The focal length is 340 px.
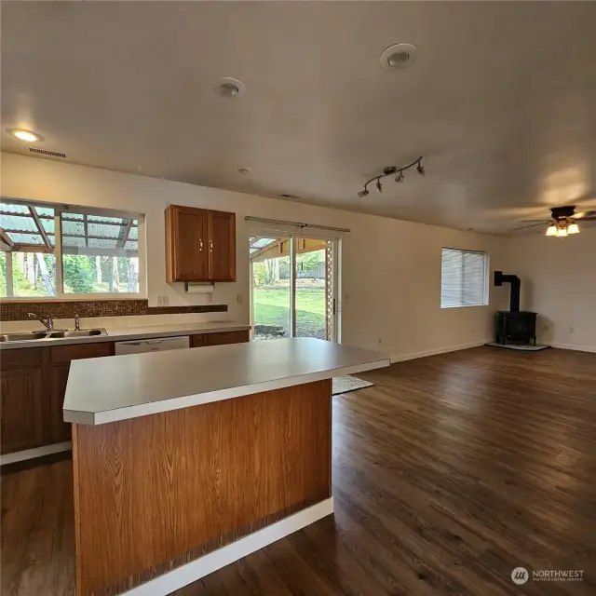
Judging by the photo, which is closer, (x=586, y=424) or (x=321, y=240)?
(x=586, y=424)

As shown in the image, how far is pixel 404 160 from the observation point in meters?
3.05

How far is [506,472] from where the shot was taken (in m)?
2.46

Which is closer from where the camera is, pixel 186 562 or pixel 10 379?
pixel 186 562

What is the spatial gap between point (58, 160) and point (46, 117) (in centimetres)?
91

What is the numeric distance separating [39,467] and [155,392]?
83.4 inches

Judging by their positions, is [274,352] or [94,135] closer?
[274,352]

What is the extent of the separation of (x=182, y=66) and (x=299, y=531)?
102 inches

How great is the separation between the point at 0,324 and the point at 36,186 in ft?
4.09

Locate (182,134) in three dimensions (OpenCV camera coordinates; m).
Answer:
(-0.87, -1.23, 2.53)

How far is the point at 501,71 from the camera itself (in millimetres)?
1780

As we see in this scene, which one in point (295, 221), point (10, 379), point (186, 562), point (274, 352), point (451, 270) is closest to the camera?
point (186, 562)

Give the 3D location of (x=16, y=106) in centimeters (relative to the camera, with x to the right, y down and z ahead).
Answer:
(-179, -121, 213)

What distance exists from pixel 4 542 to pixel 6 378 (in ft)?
3.90

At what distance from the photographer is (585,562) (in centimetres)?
166

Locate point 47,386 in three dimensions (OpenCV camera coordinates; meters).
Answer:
(-1.99, 0.70, 2.68)

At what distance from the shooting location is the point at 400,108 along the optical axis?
84.7 inches

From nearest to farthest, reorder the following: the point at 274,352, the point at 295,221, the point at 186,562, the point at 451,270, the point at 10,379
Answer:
the point at 186,562
the point at 274,352
the point at 10,379
the point at 295,221
the point at 451,270

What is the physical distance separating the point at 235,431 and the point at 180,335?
176 cm

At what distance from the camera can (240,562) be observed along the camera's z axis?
1.66 meters

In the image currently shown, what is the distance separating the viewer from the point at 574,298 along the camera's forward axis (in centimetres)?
694

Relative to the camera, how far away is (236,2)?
4.42 ft

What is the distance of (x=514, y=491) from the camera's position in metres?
2.23
